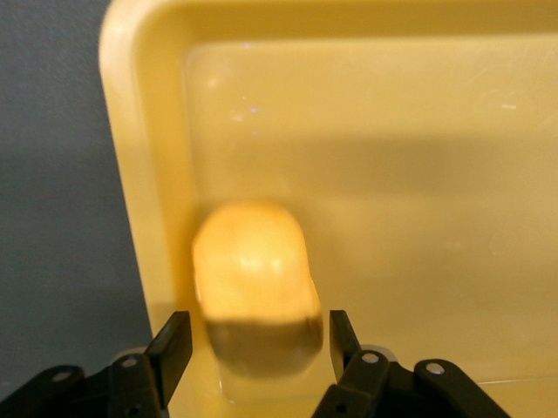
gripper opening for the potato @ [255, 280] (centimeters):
5.2
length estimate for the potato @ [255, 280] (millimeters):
84
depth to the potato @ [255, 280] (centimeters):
14.3
